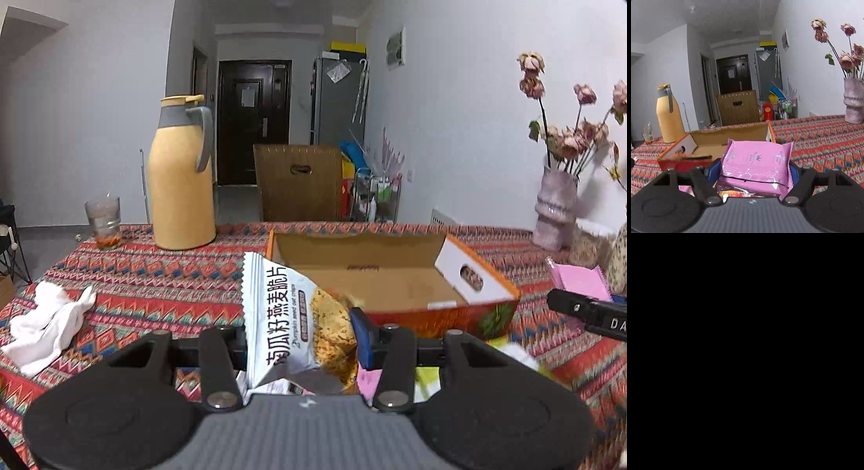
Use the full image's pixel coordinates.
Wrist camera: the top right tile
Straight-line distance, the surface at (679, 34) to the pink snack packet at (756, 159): 10.9 feet.
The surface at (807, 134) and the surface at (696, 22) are 10.8 feet apart.
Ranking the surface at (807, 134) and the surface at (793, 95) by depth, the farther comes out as the surface at (793, 95).
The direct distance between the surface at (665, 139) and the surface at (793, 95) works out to 6.6 feet.
